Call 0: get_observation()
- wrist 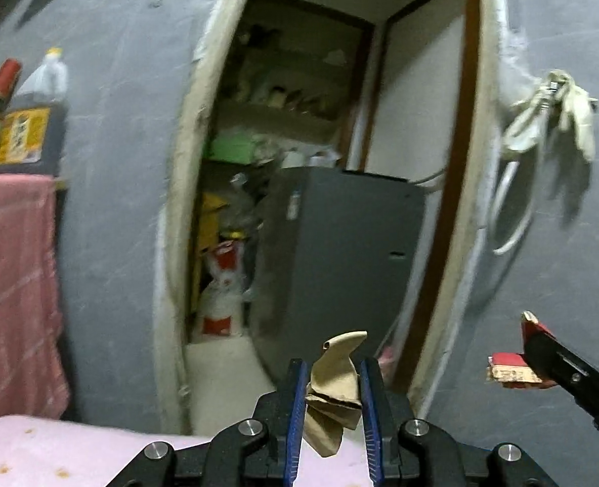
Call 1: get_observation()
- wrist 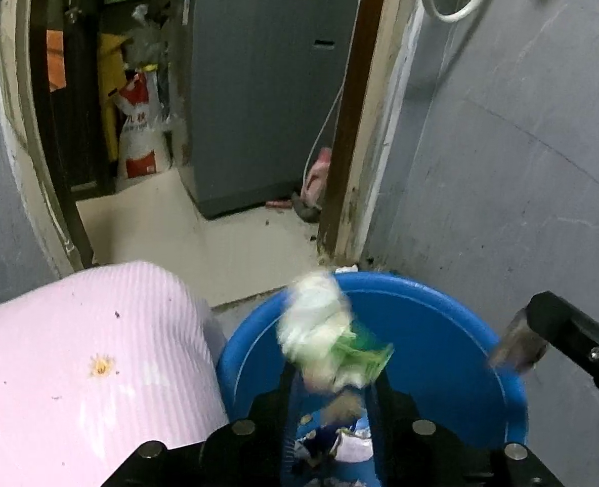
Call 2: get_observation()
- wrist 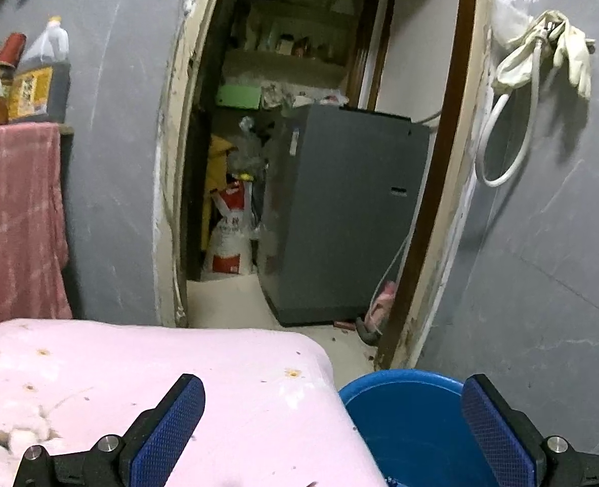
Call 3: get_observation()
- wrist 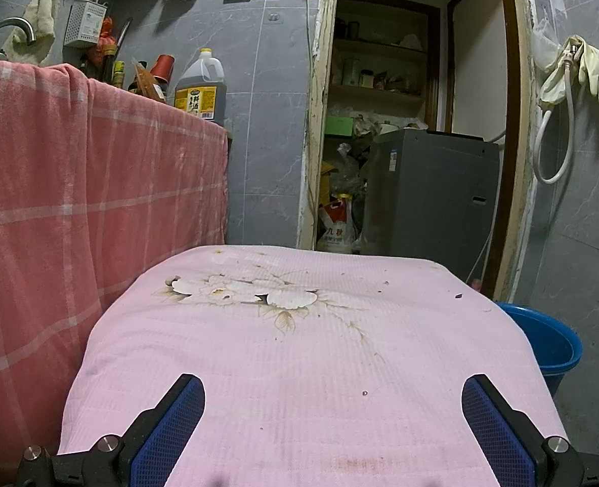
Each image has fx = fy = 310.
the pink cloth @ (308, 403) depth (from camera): 17.4 cm
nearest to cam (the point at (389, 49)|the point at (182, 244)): the point at (182, 244)
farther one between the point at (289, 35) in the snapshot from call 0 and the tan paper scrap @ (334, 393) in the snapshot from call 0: the point at (289, 35) in the snapshot from call 0
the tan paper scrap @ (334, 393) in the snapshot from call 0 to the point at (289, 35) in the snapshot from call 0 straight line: 214.2 cm
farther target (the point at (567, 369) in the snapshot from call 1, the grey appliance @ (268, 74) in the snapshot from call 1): the grey appliance @ (268, 74) in the snapshot from call 1
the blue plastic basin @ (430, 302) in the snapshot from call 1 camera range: 29.6 cm
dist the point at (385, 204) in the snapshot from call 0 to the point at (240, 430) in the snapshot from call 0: 107.9 cm
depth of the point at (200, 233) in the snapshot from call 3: 63.8 cm
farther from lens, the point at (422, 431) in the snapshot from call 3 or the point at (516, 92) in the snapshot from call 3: the point at (516, 92) in the snapshot from call 3
